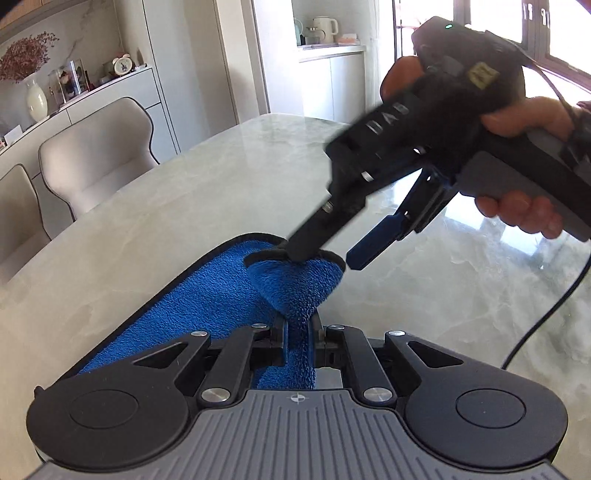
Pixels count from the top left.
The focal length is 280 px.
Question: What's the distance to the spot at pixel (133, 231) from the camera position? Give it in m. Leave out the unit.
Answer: 0.320

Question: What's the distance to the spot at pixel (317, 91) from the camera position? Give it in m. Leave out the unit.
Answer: 1.608

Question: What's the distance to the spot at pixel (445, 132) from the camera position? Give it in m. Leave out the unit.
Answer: 0.124

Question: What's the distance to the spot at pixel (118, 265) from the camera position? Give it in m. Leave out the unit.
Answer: 0.274

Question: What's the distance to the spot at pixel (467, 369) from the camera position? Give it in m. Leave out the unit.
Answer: 0.064

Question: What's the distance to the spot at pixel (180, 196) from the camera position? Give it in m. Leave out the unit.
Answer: 0.364

